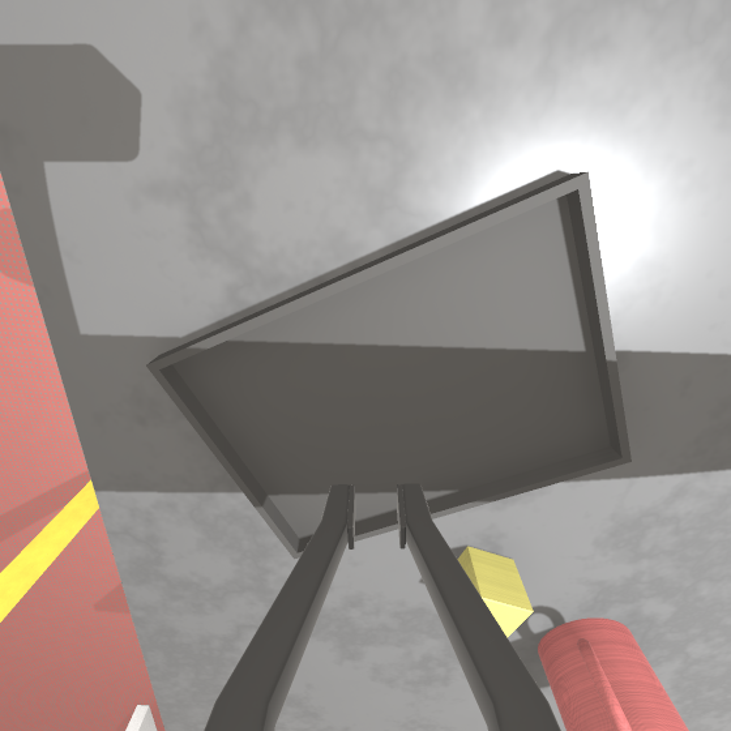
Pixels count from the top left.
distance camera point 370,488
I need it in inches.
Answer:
10 in
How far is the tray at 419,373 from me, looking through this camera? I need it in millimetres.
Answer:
215 mm
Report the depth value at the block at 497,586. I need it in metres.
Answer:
0.26 m
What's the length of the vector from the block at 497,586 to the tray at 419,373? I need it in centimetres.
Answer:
17 cm
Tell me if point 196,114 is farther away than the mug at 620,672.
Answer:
no
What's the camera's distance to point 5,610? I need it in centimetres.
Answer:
94 cm
